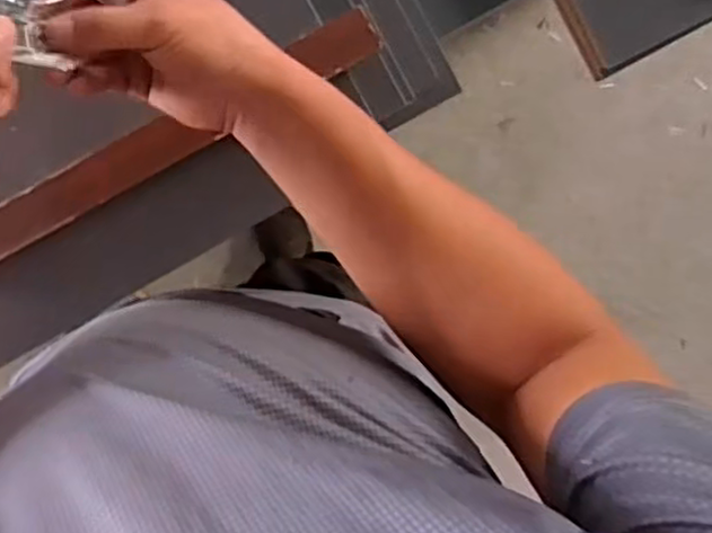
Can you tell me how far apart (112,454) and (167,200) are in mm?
253

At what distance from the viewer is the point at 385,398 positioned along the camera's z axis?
41.7 cm

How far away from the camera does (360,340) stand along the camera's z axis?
0.515 meters

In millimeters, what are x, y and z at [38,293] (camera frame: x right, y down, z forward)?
(-233, 20, 543)

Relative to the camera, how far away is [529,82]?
1.497m

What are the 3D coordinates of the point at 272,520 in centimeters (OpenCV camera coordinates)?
(-3.1, 9.2, 28.5)

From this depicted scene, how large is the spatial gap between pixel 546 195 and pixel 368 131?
117.4 cm

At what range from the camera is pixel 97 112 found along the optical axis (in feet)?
1.857

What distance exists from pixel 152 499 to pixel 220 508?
0.103ft

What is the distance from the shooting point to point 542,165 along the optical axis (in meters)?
1.533

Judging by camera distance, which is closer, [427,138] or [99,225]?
[99,225]

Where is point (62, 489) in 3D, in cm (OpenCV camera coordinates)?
(-12.6, 9.6, 32.3)

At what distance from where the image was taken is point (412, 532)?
26.7 centimetres

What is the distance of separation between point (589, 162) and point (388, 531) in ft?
4.417

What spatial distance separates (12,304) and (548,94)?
119.1cm

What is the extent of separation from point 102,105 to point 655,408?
0.431 meters

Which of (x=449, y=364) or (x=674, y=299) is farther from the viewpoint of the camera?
(x=674, y=299)

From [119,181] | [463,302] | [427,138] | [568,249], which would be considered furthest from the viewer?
[568,249]

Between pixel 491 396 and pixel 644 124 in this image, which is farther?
pixel 644 124

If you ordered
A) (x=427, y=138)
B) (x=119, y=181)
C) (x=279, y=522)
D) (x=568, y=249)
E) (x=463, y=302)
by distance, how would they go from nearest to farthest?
(x=279, y=522) → (x=463, y=302) → (x=119, y=181) → (x=427, y=138) → (x=568, y=249)

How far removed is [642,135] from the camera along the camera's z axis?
5.310ft

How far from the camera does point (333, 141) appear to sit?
42.5 cm

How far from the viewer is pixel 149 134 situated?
51.0 cm
